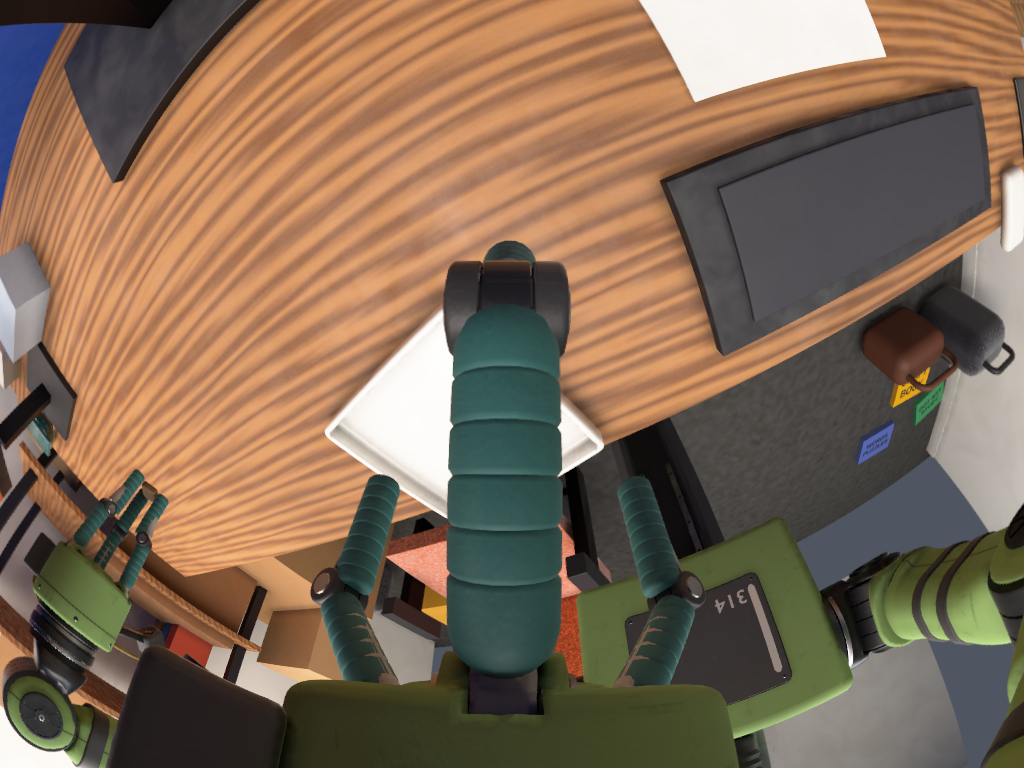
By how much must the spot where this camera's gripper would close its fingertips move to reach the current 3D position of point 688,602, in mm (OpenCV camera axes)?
(56, 52, -33)

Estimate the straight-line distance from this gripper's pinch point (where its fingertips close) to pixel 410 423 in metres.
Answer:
0.29

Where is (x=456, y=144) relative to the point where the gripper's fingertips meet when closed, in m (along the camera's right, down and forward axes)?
(-0.042, -0.202, 0.127)

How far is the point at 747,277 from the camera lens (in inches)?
11.40

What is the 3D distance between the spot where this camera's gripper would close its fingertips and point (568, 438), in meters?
0.29

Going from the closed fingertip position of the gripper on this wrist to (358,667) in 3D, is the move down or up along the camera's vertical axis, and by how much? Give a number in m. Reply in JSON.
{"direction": "down", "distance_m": 0.055}

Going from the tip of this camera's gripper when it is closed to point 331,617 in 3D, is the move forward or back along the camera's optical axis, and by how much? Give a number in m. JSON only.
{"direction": "back", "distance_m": 0.041}

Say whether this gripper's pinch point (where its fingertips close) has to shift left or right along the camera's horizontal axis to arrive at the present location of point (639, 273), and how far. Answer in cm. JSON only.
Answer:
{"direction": "right", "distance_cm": 11.3}

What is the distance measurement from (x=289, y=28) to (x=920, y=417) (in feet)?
9.52

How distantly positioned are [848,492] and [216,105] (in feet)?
9.81

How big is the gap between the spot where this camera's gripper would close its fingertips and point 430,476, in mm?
347

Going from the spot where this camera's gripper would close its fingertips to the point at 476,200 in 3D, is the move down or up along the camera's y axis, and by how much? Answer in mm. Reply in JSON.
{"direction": "up", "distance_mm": 163}

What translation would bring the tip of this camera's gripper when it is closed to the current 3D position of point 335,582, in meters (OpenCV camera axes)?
(-0.055, 0.046, -0.030)

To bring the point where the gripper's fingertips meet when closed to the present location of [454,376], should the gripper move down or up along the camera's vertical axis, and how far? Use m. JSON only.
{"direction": "up", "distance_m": 0.017}

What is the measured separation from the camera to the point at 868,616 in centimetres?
21.9

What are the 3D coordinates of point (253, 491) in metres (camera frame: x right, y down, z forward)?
(-0.403, 0.168, 0.494)

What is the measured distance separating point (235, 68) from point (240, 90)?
0.03m

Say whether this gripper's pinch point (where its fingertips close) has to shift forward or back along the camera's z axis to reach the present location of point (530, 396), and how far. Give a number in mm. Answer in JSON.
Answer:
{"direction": "back", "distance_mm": 90}

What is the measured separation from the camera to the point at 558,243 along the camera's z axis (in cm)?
30.4

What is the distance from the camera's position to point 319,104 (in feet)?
0.76
